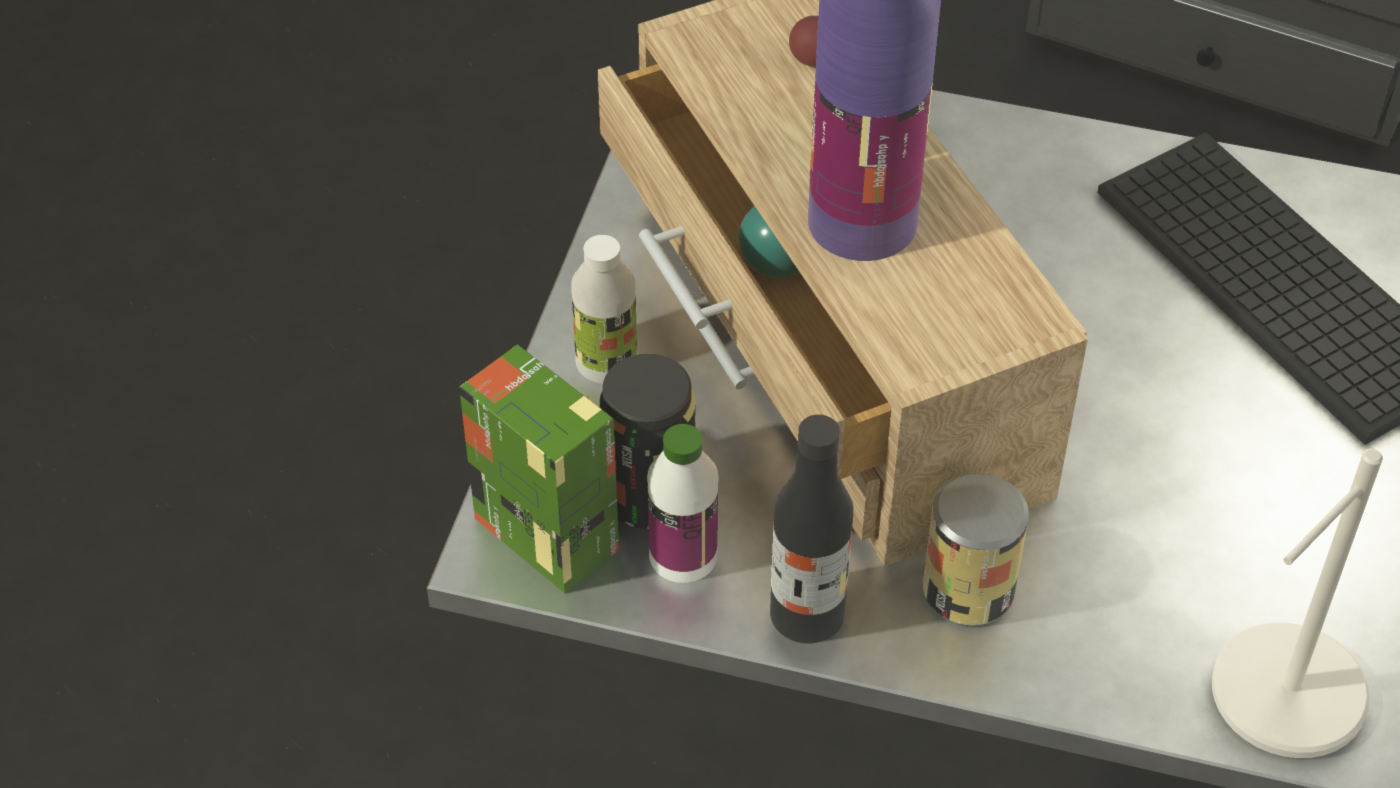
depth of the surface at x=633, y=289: 1.98 m
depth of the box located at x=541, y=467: 1.79 m
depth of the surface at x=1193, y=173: 2.18 m
